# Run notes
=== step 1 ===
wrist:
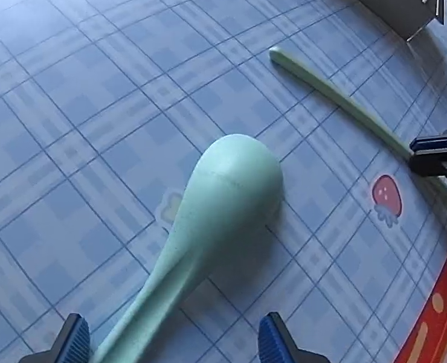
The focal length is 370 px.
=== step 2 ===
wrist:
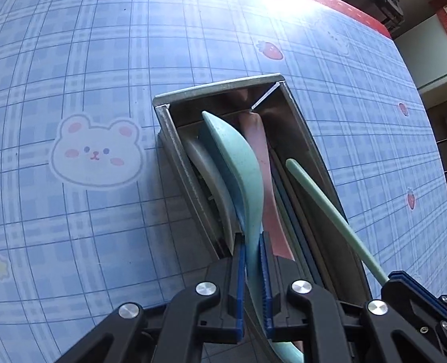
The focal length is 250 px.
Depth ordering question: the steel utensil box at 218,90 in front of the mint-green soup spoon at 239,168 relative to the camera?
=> nope
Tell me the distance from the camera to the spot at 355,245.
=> 5.8 inches
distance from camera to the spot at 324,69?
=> 10.0 inches
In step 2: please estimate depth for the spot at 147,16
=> 7.1 inches
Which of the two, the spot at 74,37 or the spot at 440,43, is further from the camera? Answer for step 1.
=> the spot at 440,43
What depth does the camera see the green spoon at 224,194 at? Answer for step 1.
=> 5.4 inches
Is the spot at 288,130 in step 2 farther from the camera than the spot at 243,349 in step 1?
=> yep
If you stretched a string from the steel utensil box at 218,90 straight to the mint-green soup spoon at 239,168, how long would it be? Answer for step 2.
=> 2.3 inches
